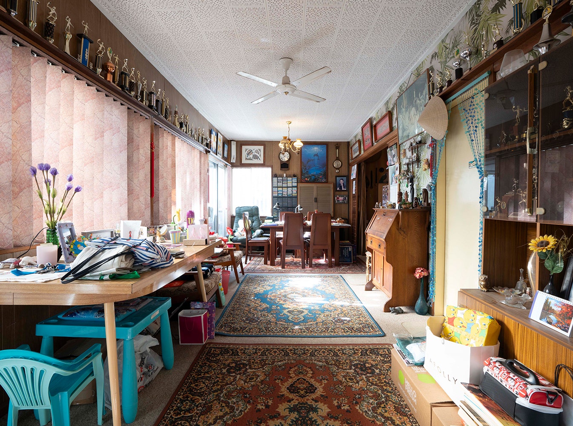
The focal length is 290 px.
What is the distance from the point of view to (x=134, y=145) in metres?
3.17

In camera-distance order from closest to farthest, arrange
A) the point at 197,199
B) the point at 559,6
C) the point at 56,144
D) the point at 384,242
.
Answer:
1. the point at 559,6
2. the point at 56,144
3. the point at 384,242
4. the point at 197,199

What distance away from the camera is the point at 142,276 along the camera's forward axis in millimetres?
1454

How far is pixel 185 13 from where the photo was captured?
2.64m

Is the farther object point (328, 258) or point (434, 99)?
point (328, 258)

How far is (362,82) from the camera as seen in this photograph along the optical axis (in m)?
4.13

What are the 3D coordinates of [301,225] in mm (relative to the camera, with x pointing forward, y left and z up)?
(5453, -275, -227)

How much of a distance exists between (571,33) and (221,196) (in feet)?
21.7

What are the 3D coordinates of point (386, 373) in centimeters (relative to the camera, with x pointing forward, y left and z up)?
(204, -70, -112)

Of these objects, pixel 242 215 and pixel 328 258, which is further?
pixel 242 215

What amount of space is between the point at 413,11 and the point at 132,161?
3109 millimetres

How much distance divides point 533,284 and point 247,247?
16.7ft

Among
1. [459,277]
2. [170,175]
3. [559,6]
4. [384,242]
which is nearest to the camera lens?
[559,6]

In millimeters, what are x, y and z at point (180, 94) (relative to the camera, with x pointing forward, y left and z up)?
(4438, 1609, 1803)

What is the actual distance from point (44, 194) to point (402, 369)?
2.65 meters

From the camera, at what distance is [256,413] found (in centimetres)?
163

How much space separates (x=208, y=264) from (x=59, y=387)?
2.33m

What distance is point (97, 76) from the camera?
2418 mm

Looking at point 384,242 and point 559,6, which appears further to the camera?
point 384,242

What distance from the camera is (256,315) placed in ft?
10.3

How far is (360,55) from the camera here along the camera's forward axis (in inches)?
132

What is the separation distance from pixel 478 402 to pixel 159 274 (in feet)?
5.26

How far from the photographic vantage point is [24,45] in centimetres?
180
